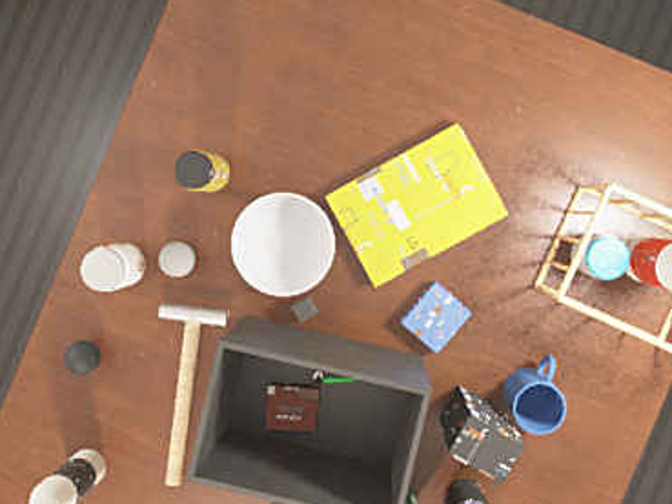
1. I'd like the distance from the camera to the point at (228, 375).
1.126 m
2. Estimate the real-world distance between the jar at (113, 266) and the point at (90, 279).
0.041 m
3. Determine whether the jar at (113, 266) is positioned at a distance of less than 0.49 m from the camera. Return a boolean.
False
4. Can you tell how far the point at (75, 493) is from the camera?
1.149 m
5. Quick one: depth of the hammer at (186, 375)?
1.223 m
6. Tell me how far into the scene the point at (279, 206) sits, measured from the camera.
1.198 m
7. How far is the point at (75, 493) from the hammer at (186, 375)?
0.233 m
8. Give me the range from the camera to the point at (252, 252).
1.208 m
